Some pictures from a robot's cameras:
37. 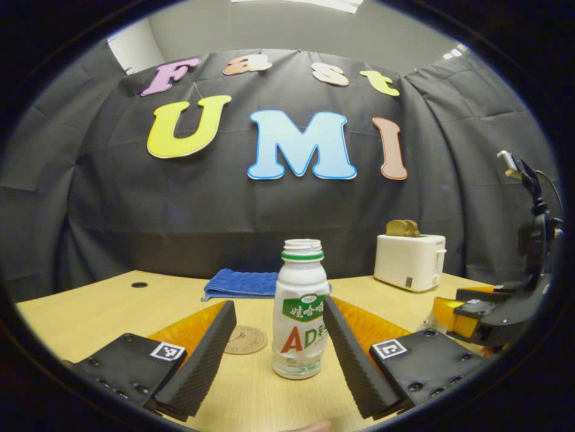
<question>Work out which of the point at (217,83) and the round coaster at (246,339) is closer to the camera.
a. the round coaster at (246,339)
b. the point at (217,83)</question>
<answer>a</answer>
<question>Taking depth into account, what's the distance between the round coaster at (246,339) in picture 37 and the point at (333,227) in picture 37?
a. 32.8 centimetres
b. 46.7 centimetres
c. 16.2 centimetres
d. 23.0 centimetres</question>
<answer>b</answer>
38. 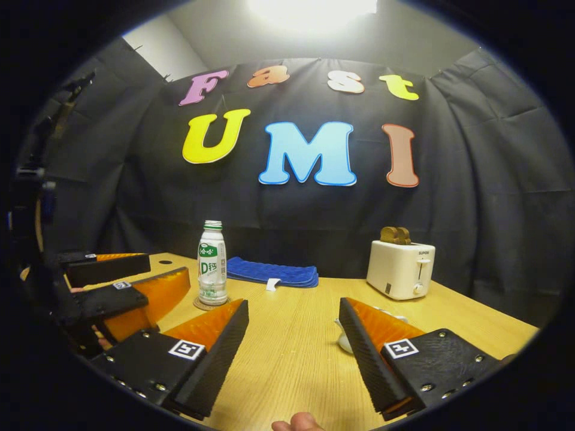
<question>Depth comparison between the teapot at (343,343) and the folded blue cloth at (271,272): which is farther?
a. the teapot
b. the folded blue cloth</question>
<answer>b</answer>
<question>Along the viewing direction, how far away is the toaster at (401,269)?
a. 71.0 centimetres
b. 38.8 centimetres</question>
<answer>b</answer>
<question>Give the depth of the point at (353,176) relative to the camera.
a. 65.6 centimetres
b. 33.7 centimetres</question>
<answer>a</answer>
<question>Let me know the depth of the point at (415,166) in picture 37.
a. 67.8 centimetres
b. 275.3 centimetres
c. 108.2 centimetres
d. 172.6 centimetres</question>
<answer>a</answer>
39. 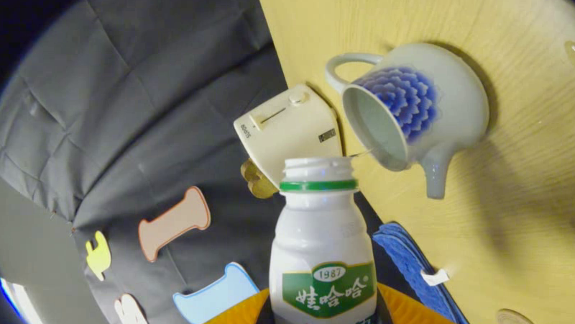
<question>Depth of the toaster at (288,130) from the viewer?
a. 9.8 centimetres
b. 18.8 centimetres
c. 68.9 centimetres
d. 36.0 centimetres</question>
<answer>d</answer>
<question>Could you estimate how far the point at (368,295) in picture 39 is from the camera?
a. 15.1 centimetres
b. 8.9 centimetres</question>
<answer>b</answer>
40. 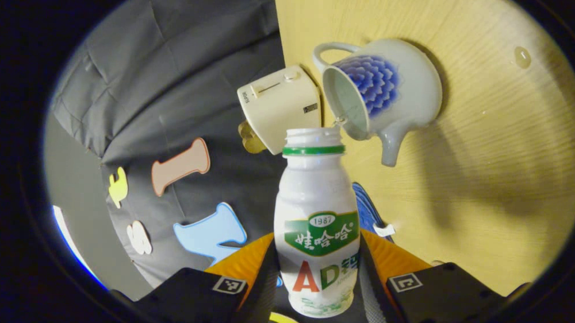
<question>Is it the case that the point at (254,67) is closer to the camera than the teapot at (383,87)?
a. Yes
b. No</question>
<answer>b</answer>
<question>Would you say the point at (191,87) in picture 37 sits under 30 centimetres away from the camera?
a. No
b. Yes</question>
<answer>a</answer>
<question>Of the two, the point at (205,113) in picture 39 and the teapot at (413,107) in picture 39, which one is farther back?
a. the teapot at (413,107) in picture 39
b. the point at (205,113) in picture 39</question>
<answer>b</answer>
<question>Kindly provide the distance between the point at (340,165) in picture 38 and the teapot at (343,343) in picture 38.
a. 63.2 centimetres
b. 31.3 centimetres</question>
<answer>a</answer>
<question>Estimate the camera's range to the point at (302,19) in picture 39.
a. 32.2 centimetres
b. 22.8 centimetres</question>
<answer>b</answer>
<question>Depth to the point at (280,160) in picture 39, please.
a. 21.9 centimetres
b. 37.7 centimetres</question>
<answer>b</answer>
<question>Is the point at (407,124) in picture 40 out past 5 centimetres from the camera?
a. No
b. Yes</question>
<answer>b</answer>
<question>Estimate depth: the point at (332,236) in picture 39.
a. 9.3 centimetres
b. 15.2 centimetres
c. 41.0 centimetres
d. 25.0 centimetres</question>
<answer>a</answer>
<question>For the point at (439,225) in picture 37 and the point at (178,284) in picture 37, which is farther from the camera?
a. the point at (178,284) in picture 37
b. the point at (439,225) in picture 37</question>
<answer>b</answer>
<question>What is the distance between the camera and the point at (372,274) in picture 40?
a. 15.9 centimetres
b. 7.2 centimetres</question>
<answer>b</answer>
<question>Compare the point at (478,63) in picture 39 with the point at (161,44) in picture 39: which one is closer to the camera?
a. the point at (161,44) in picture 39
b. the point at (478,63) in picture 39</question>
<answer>b</answer>
